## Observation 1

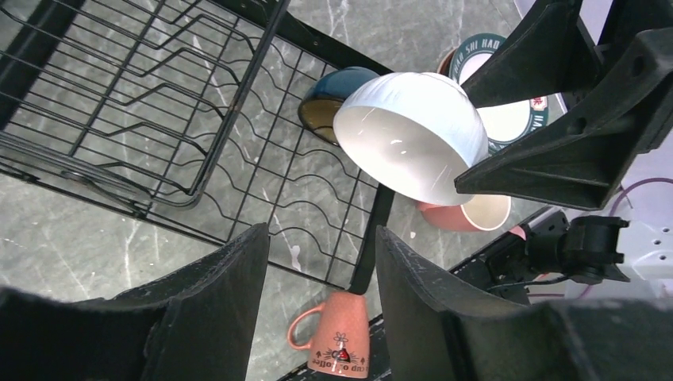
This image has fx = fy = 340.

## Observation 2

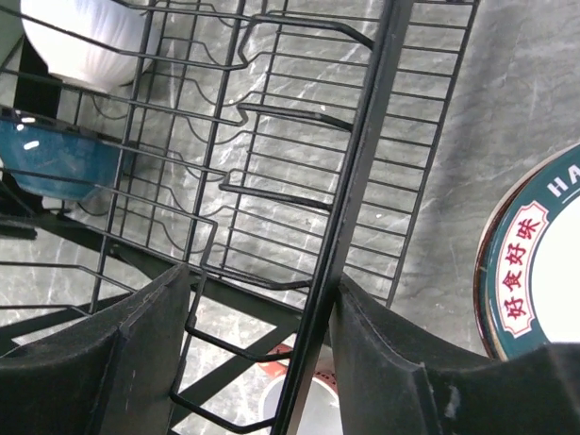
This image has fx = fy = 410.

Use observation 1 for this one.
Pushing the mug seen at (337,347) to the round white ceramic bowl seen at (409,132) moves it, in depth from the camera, closer
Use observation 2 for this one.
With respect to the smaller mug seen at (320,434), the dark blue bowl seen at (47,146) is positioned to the left in the frame.
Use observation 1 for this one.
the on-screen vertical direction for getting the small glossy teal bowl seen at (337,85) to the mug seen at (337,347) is down
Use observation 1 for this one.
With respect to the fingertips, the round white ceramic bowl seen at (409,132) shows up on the right side of the frame.
